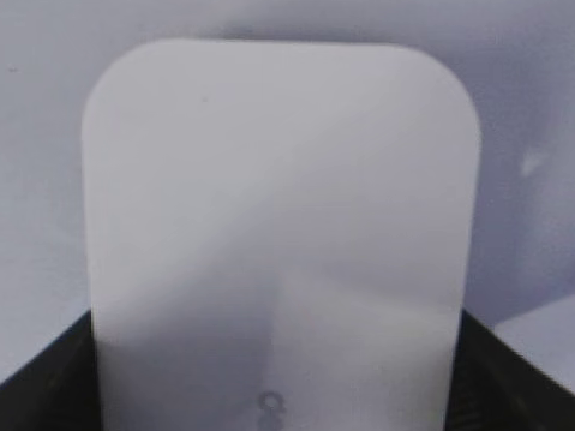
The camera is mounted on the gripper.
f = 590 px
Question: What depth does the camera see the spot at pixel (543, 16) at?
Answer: 11.1 centimetres

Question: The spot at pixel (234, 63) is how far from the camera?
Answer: 8.8 centimetres

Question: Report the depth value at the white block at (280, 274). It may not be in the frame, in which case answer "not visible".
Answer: 9.6 centimetres

